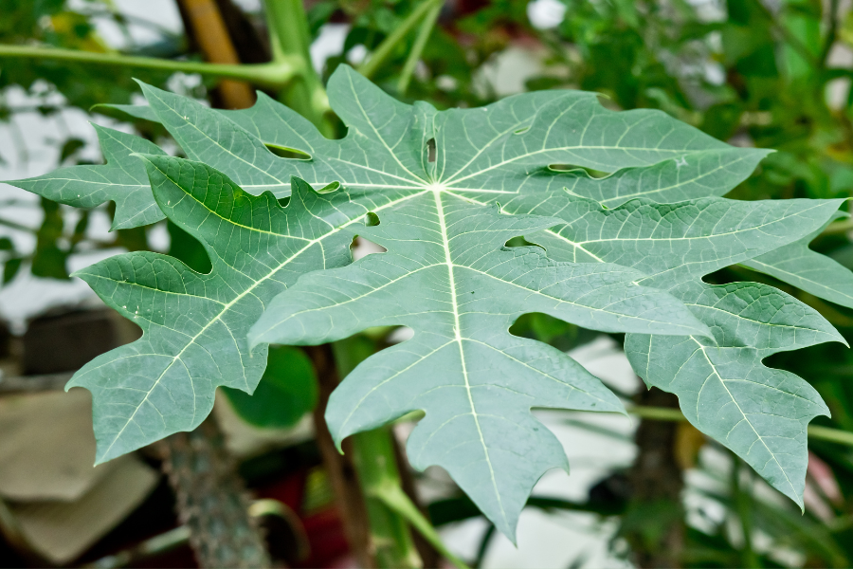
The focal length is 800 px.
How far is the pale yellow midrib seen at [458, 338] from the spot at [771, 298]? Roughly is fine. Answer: About 20 centimetres.
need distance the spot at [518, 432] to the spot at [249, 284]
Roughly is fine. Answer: About 19 centimetres.
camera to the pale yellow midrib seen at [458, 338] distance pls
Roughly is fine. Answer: About 42 centimetres.
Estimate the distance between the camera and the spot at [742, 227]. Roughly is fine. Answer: About 49 centimetres.
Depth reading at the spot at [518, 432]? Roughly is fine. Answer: About 38 centimetres.
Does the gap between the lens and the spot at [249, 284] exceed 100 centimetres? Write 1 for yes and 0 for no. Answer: 0
